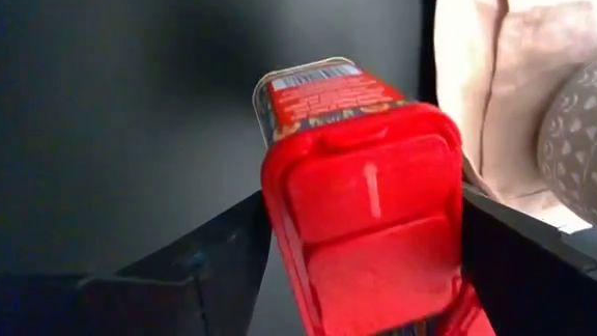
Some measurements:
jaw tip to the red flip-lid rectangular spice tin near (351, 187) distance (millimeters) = 35
